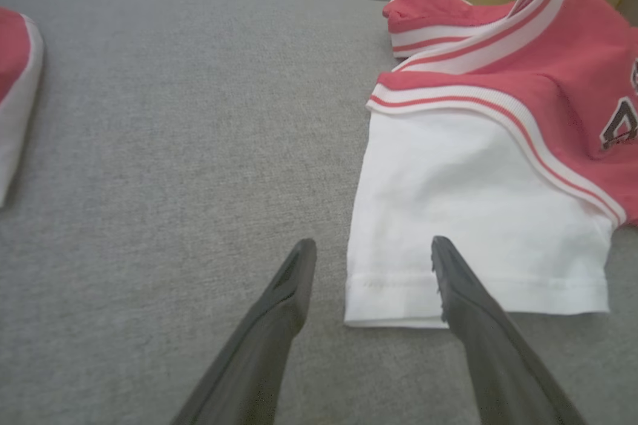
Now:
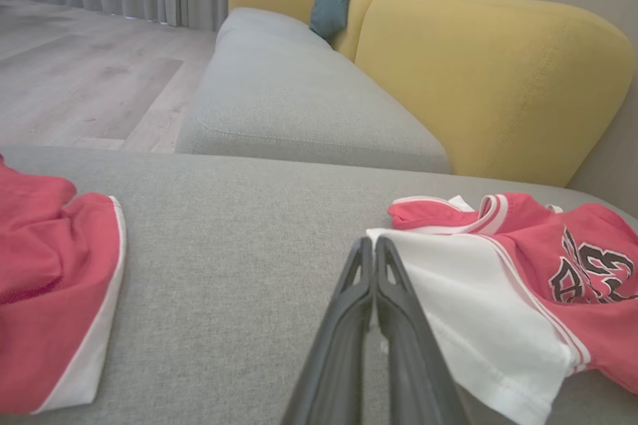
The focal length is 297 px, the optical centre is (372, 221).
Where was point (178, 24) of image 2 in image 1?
out of view
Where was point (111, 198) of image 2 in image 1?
[21, 15]
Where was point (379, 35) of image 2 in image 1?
out of view
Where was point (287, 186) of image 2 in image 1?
[250, 4]
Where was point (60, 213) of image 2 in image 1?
out of view
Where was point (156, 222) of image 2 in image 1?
[81, 38]
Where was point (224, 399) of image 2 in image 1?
[175, 199]
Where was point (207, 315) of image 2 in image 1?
[148, 120]
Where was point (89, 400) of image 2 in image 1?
[0, 202]
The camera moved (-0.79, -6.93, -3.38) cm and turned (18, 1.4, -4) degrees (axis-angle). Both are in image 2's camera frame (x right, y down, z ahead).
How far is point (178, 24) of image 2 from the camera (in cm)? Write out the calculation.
In image 1: out of view, so can't triangulate
Estimated depth ~ 272.4 cm
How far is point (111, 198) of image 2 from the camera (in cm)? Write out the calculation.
In image 1: (21, 15)
Lens distortion: too large to triangulate
Estimated depth ~ 22.8 cm
